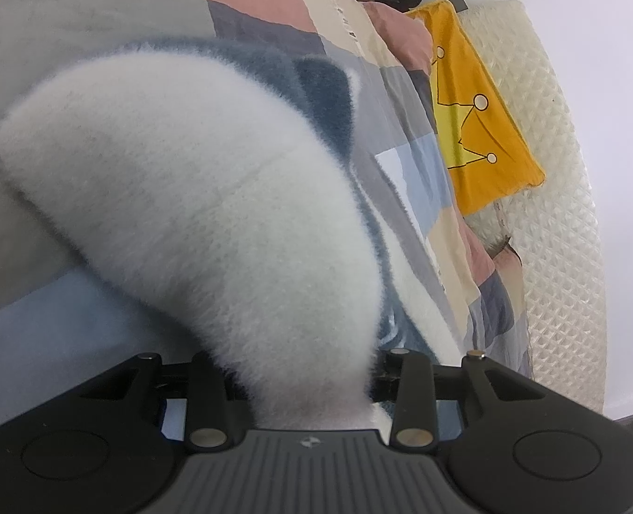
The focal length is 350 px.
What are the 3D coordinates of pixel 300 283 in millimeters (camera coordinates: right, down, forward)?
(-5, 8, 104)

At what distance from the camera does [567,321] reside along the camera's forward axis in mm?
1084

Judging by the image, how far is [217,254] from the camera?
0.335 feet

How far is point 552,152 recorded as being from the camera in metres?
0.954

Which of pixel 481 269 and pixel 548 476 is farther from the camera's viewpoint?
pixel 481 269

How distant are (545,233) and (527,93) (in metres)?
0.487

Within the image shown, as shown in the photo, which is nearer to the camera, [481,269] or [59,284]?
[59,284]

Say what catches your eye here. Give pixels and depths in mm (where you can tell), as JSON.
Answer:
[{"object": "crown drawing", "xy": [472, 113], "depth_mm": 899}, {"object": "grey blanket", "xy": [32, 76]}, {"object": "patchwork bed cover", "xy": [411, 169]}]

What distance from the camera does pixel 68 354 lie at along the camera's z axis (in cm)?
10.1

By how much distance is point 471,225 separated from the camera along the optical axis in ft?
3.679

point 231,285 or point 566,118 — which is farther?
point 566,118

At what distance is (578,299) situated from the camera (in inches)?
41.31

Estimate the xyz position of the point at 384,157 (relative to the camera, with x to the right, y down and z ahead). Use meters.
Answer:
(0.100, -0.145, 0.496)

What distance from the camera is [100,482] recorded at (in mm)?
42

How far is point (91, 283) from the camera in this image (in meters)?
0.115

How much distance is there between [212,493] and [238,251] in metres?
0.070

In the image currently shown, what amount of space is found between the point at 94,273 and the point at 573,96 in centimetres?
142.2

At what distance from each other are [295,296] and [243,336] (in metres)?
0.019
